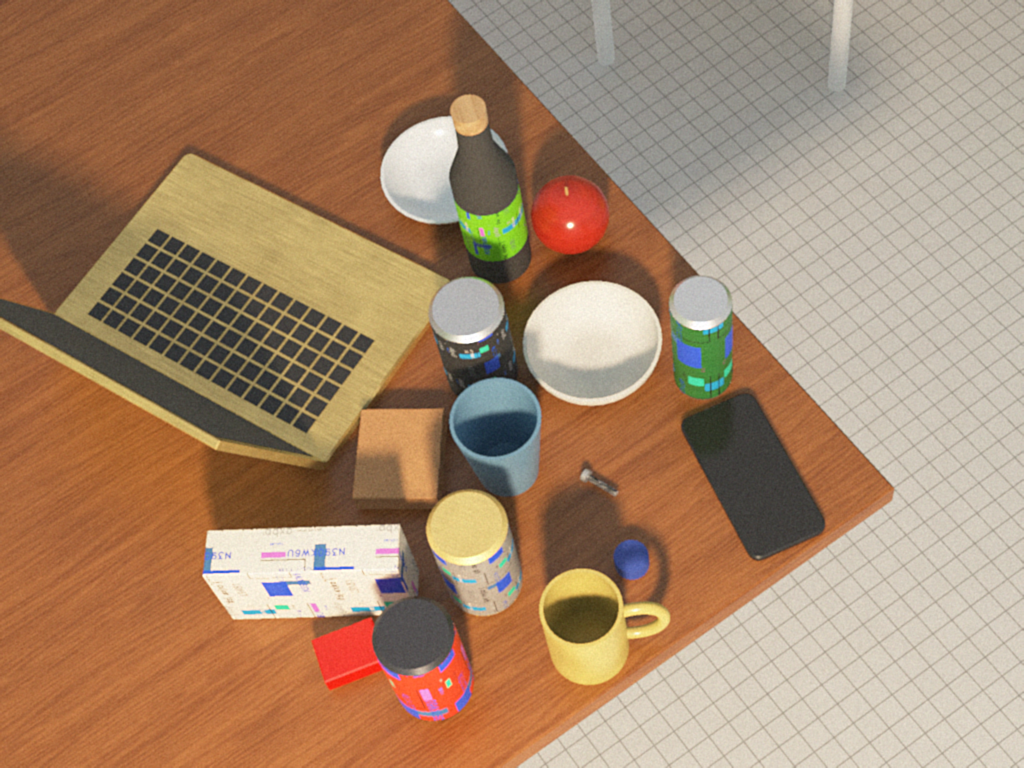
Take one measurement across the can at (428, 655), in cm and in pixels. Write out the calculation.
Real span ≈ 6.4 cm
Edges: (387, 676), (460, 640)
Span in pixels = √((460 - 387)² + (676 - 640)²) = 81 px
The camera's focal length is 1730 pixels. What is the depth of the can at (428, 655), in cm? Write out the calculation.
Distance = focal length × real span / span in pixels = 1730 × 6.4 / 81 = 136.7 cm
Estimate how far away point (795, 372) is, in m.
2.554
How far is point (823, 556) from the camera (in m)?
2.412
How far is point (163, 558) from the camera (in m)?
1.543
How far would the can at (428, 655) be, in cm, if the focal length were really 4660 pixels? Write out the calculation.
Distance = focal length × real span / span in pixels = 4660 × 6.4 / 81 = 368.2 cm
